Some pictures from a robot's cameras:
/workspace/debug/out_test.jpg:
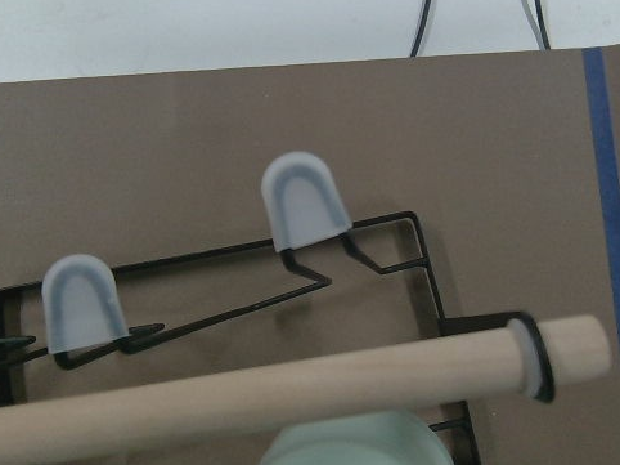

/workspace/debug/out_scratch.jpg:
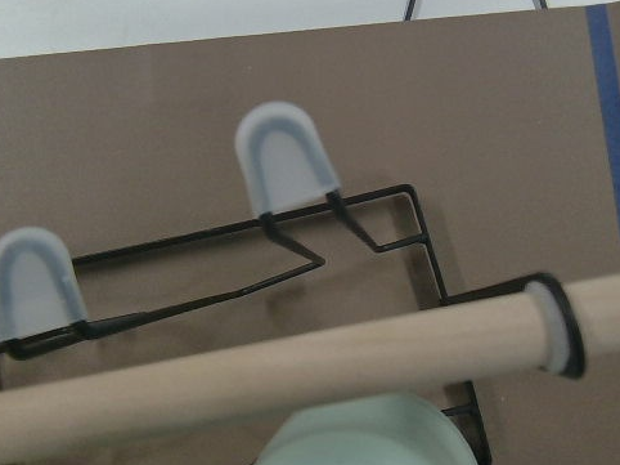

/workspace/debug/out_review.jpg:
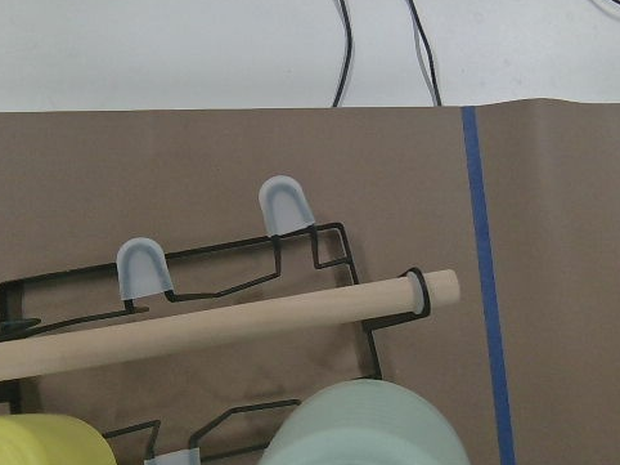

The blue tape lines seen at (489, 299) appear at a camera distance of 16.4 inches.
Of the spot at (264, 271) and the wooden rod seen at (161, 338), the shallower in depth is the wooden rod seen at (161, 338).
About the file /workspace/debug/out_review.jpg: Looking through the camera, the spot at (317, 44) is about 22.1 inches away.
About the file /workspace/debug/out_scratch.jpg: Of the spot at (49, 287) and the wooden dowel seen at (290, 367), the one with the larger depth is the spot at (49, 287).
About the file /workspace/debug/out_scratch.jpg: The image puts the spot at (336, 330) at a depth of 4.6 inches.
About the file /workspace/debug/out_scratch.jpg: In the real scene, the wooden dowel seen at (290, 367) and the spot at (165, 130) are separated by 8.9 inches, point to point.
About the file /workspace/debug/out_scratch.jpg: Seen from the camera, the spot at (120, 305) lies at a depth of 11.7 inches.
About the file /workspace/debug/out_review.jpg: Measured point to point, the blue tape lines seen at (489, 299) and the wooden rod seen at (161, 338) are 10.5 inches apart.
